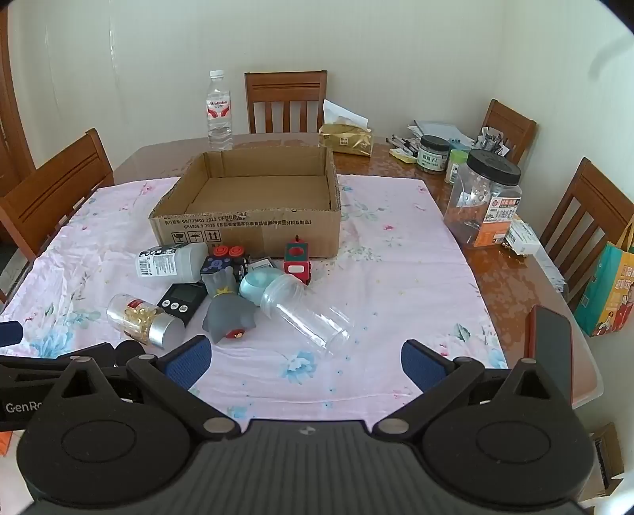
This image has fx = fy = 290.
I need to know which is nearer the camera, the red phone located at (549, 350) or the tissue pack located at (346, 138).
the red phone

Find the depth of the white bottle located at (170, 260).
12.5 in

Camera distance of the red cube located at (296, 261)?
12.9 in

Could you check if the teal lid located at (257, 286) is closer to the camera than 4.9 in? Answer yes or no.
no

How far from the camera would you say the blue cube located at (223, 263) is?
13.3 in

